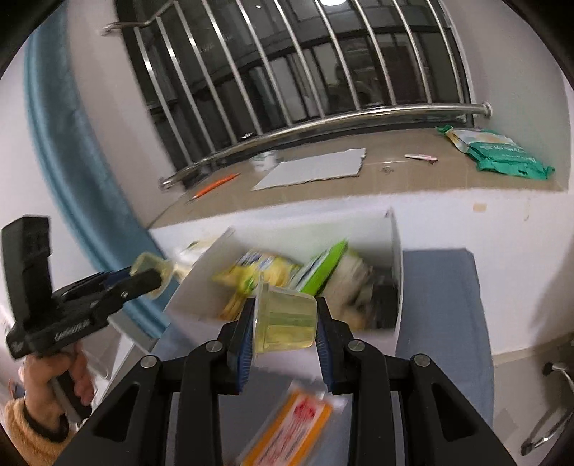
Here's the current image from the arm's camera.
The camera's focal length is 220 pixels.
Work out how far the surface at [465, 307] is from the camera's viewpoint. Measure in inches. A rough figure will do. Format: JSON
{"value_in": 9}

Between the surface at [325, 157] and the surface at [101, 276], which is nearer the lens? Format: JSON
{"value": "surface at [101, 276]"}

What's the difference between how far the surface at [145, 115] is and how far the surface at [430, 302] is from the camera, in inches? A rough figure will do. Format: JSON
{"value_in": 15}

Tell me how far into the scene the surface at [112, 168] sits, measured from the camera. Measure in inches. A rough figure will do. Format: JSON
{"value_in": 22}

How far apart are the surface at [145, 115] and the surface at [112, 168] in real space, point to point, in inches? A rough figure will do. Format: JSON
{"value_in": 11}

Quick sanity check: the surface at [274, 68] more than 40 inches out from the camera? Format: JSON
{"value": false}

